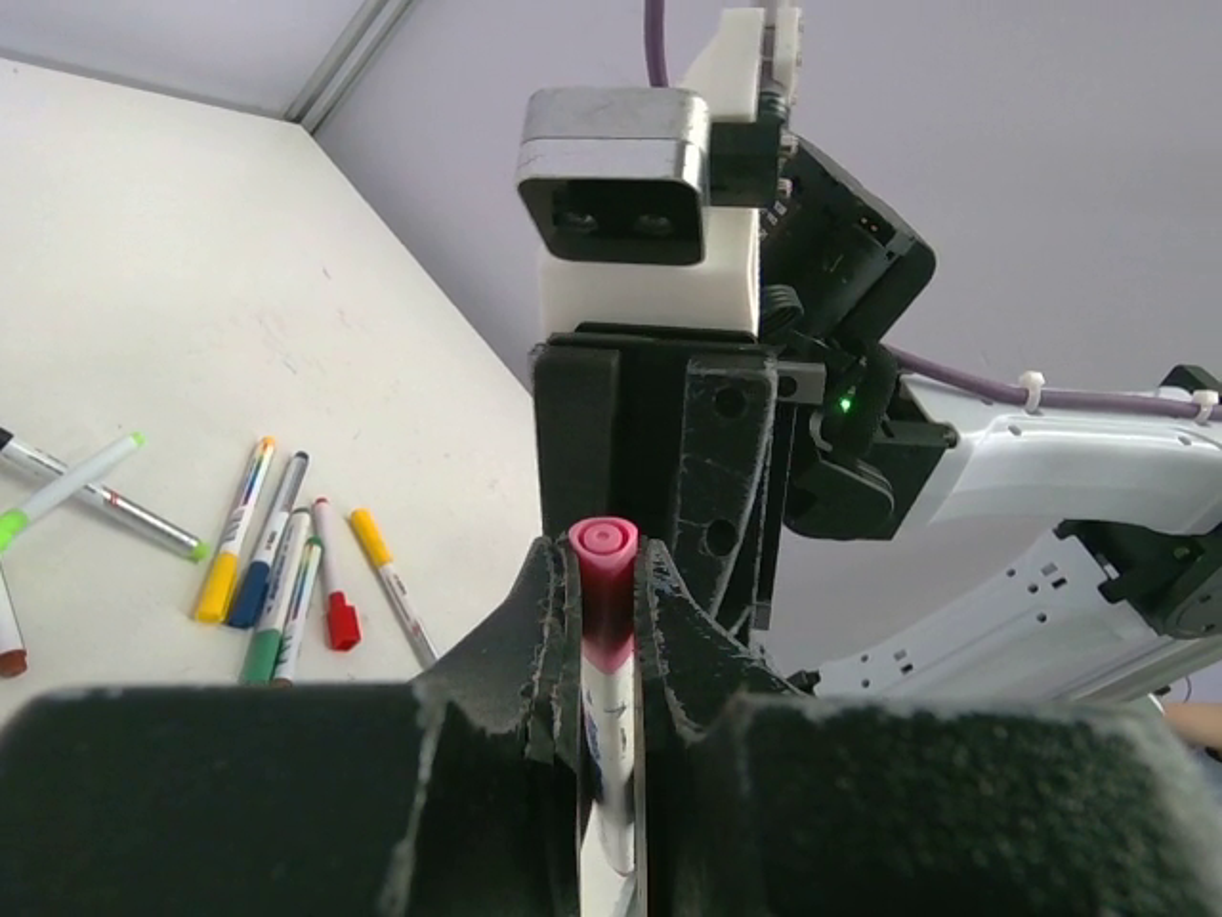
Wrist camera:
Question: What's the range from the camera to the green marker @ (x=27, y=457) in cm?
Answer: 33.8

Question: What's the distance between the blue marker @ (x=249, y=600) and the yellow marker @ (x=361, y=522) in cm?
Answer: 10.7

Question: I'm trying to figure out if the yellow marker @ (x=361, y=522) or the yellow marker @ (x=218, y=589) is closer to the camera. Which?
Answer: yellow marker @ (x=218, y=589)

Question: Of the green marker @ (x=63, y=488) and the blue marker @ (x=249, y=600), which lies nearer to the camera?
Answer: green marker

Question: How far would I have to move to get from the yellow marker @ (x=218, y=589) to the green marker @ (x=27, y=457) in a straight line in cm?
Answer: 10.3

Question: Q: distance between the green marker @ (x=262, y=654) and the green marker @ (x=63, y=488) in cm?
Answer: 11.8

